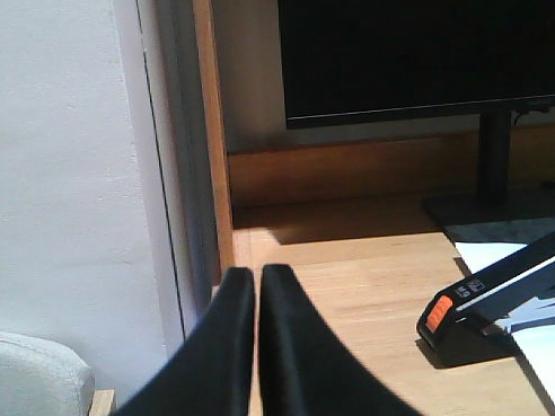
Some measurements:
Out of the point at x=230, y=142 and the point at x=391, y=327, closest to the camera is the point at x=391, y=327.
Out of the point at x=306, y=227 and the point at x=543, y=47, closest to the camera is the point at x=543, y=47.
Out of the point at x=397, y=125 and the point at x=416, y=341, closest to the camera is the point at x=416, y=341.
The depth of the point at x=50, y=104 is 0.490 m.
